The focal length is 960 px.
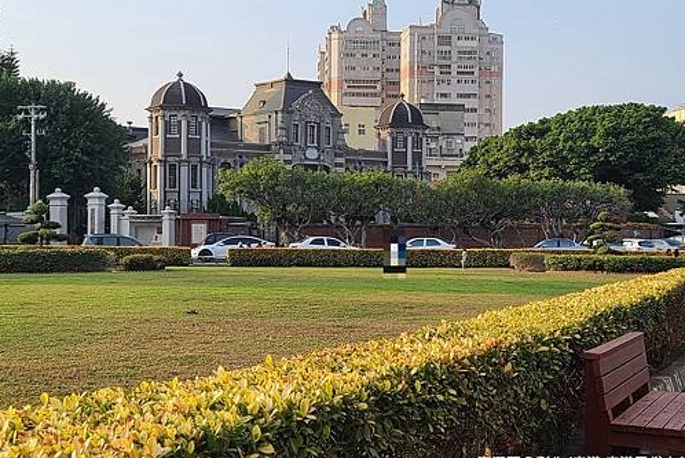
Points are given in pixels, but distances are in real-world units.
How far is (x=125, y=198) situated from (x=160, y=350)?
52.7 m

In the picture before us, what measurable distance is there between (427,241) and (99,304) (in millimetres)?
29878

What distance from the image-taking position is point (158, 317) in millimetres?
12869

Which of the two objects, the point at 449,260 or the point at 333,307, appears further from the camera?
the point at 449,260

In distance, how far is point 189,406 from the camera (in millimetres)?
3442

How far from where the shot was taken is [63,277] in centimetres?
2239

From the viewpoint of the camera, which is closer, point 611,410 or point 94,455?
point 94,455

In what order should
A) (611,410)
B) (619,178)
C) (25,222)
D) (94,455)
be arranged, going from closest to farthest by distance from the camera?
(94,455) < (611,410) < (25,222) < (619,178)

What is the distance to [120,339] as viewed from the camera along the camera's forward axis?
10.5 meters

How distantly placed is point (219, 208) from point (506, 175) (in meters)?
18.4

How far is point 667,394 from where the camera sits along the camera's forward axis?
6.70m

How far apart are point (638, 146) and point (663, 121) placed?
7.09 ft

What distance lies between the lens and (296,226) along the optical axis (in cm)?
4718

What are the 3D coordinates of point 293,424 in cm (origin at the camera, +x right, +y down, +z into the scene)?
(-17, 69, 342)

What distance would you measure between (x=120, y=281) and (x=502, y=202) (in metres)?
31.2

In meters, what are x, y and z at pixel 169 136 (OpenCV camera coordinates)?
(-10.76, -5.74, 59.37)

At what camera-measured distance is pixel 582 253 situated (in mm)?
32269

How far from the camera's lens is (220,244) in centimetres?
4005

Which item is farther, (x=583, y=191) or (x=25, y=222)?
(x=583, y=191)

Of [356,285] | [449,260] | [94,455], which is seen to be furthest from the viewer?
[449,260]

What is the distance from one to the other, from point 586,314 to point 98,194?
37307 mm

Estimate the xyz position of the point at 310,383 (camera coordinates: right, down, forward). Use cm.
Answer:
(-13, 63, 393)

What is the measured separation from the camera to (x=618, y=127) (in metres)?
58.1
